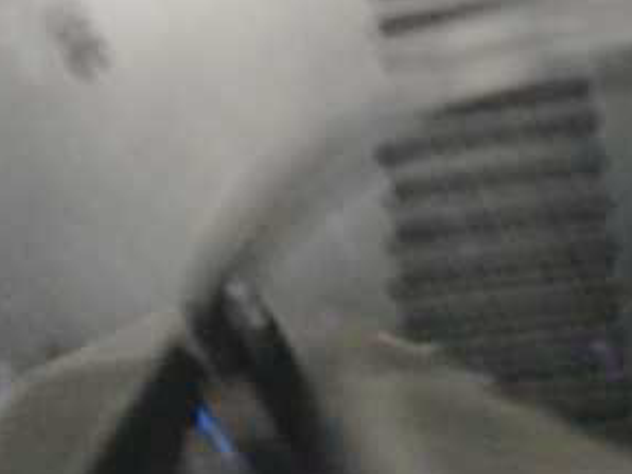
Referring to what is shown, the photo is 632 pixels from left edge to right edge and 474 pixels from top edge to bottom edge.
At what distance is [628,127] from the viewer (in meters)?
0.194

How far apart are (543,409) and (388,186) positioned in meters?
0.037

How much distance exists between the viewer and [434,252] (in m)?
0.192

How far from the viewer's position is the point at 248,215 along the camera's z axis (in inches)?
7.77

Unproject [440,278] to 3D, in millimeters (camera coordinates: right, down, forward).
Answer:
(17, 6, 191)

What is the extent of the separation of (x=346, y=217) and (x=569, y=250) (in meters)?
0.030

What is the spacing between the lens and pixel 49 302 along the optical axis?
19.7 centimetres

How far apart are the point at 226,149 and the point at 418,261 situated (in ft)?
0.105

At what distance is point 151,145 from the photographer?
20.3 centimetres

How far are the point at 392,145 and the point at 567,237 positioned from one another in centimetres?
2.7

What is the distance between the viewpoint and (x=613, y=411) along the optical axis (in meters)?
0.182

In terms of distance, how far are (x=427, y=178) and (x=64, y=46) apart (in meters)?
0.057

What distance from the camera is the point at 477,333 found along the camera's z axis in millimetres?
188

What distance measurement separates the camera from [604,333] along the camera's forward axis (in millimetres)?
186

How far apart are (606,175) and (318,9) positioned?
48 mm

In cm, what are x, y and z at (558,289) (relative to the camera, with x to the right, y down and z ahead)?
(3.2, 0.7, 18.8)

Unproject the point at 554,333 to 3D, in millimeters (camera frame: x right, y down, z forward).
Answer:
(31, 13, 187)

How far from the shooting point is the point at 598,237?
0.623 feet
